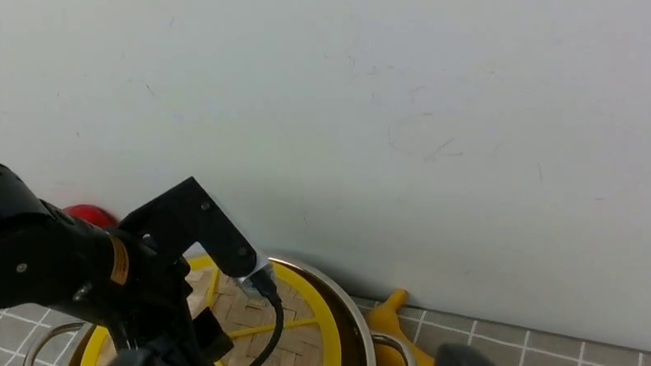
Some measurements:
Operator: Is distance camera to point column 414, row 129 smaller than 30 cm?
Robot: No
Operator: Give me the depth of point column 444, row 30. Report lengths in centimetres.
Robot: Approx. 53.2 cm
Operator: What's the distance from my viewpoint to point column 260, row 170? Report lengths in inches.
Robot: Approx. 27.2 in
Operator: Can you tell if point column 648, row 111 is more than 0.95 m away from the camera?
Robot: No
